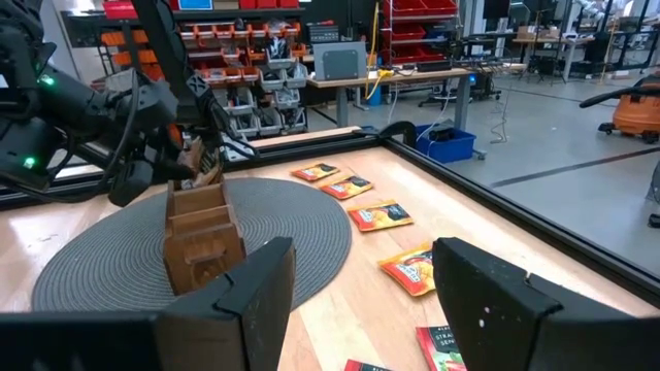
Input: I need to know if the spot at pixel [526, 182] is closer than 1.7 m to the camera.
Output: No.
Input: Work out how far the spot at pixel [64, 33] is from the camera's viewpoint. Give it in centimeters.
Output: Close to 404.8 cm.
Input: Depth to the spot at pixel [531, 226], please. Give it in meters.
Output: Around 0.409 m.
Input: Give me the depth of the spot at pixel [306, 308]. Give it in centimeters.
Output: Maybe 31.8 cm.
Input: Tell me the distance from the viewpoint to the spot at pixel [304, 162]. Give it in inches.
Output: Depth: 26.7 in.
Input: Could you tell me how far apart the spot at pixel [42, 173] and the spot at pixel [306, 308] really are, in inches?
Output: roughly 11.4 in
